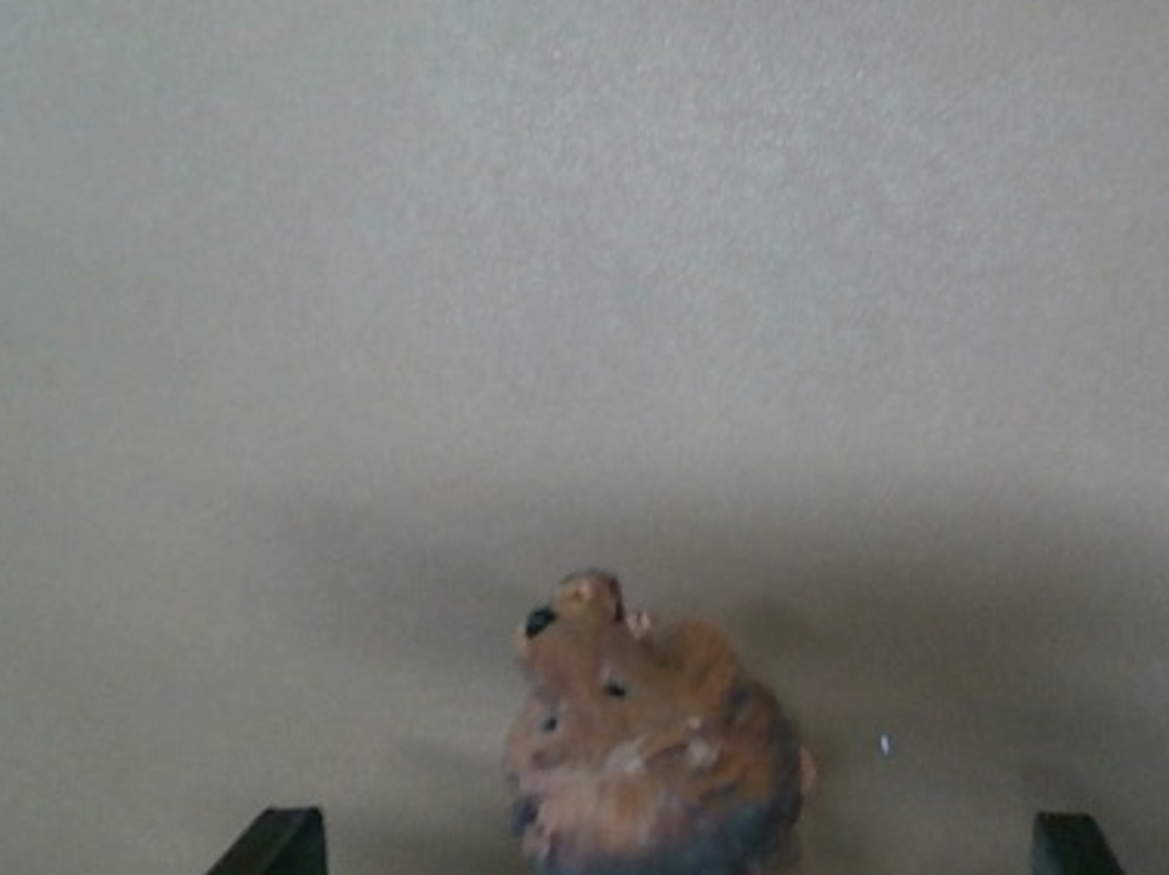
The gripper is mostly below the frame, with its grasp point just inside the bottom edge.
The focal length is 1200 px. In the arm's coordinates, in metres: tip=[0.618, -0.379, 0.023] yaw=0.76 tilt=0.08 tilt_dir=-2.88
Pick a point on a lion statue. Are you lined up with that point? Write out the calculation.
Lion statue: at (650, 823)
Going straight down, the gripper lands at: (682, 840)
Gap right in the picture ~ 0.001 m
Gap up in the picture ~ 0.016 m
Picture right, in the arm's axes = (cos(yaw), sin(yaw)) = (cos(0.76), sin(0.76)) = (0.725, 0.689)
Picture up, in the arm's axes = (-sin(yaw), cos(yaw)) = (-0.689, 0.725)
Move = gap right * picture right + gap up * picture up = 0.001 * (0.725, 0.689) + 0.016 * (-0.689, 0.725) = (-0.010, 0.012) m
Goal = tip + move = (0.618, -0.379) + (-0.010, 0.012) = (0.608, -0.367) m
Length of the move = sqrt((-0.010)**2 + 0.012**2) = 0.016 m
Lined up (within 0.02 m)? 0.016 < 0.02, so yes
